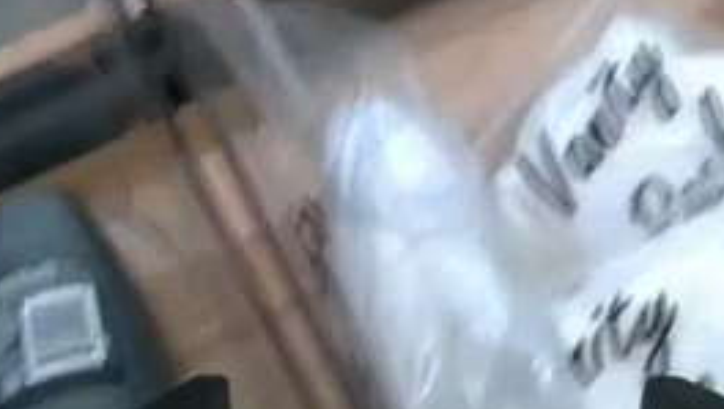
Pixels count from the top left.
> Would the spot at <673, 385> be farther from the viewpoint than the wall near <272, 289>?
nope
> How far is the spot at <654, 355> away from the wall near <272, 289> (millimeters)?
96 millimeters
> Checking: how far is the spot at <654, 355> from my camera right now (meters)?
0.175 meters
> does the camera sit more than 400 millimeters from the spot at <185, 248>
nope
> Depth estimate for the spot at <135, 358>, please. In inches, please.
7.3 inches
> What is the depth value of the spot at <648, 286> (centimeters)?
18.4 centimeters
